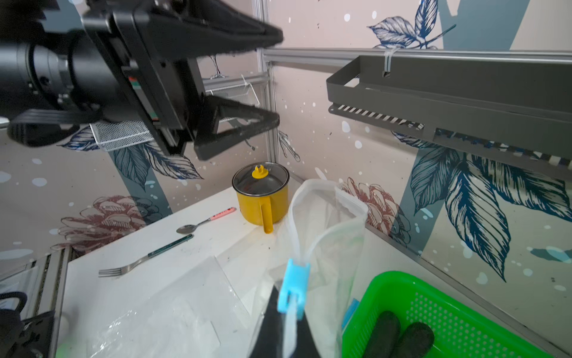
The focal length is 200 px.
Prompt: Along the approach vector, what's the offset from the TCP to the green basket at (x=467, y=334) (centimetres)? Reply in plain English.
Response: The green basket at (x=467, y=334) lies ahead of the gripper tips, along the gripper axis, by 12.3cm.

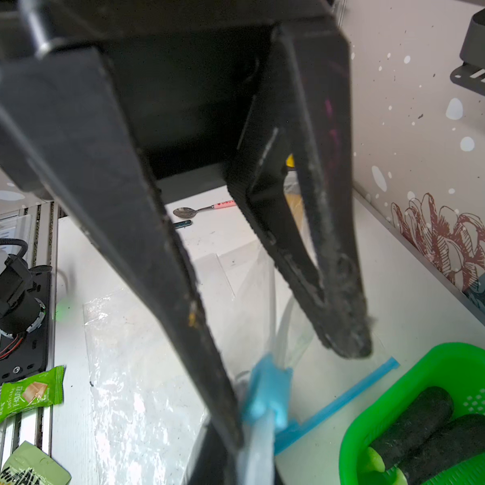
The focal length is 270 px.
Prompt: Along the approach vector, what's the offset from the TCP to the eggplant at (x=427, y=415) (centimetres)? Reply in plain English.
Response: The eggplant at (x=427, y=415) lies ahead of the gripper tips, along the gripper axis, by 16.5cm.

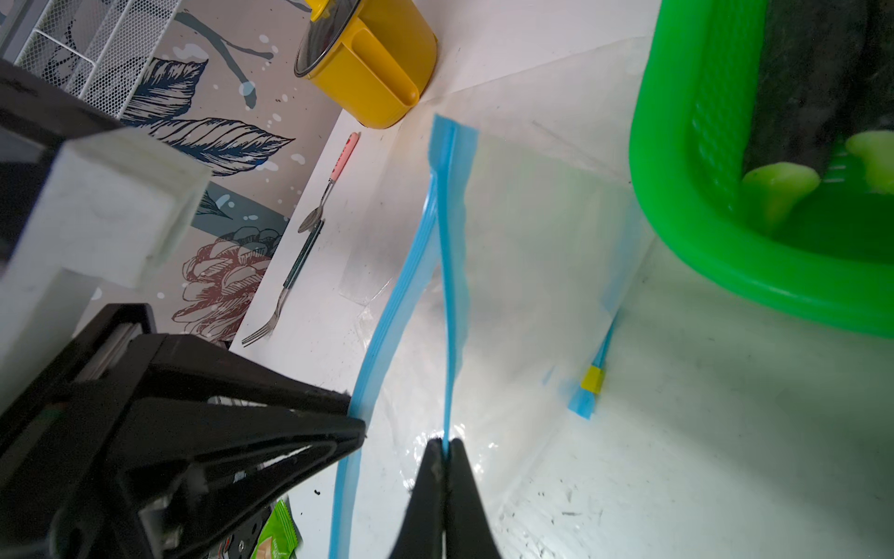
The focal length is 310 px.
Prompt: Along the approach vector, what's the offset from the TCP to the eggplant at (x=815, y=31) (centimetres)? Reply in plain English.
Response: The eggplant at (x=815, y=31) lies ahead of the gripper tips, along the gripper axis, by 11.8cm.

